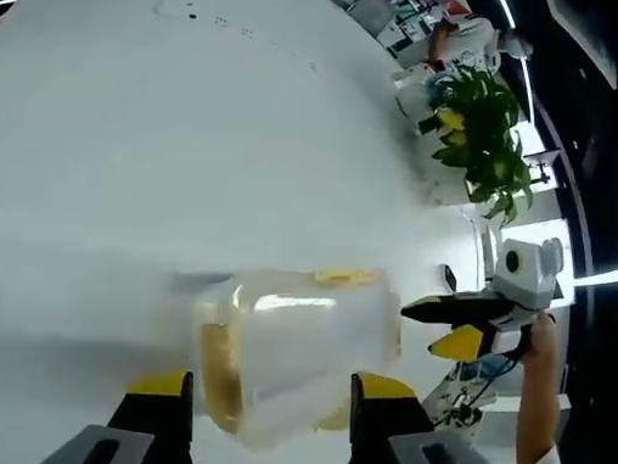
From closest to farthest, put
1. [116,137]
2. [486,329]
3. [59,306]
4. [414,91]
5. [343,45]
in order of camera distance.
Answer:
[59,306]
[116,137]
[486,329]
[343,45]
[414,91]

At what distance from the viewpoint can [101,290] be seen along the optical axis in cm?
12.3

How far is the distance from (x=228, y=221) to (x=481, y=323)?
23.8cm

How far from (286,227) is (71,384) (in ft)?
0.747

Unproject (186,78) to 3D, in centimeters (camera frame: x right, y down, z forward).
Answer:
(-11.1, -15.4, 19.8)

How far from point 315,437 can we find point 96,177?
0.327m

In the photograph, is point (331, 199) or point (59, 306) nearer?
point (59, 306)

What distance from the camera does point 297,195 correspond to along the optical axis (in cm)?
26.7

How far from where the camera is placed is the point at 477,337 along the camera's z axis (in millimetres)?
170

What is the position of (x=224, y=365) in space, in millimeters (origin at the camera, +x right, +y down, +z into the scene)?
(-39, 63, 105)

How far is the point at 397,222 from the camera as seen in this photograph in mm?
431

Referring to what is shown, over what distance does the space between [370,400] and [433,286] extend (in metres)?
0.526

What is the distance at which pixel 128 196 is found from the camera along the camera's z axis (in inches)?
5.84

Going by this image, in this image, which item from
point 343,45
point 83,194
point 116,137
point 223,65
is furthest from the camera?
point 343,45

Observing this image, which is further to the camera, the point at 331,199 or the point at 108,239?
the point at 331,199

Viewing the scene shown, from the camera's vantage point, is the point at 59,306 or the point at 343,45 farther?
the point at 343,45

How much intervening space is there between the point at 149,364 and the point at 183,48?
30.1 centimetres

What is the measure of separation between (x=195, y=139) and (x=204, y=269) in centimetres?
11.2

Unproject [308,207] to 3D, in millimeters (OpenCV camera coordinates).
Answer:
(0, -26, 275)

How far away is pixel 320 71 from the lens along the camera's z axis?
1.227 ft

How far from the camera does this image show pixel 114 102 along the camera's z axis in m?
0.146

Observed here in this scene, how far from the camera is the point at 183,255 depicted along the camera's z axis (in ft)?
0.561

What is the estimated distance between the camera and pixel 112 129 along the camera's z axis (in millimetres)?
144
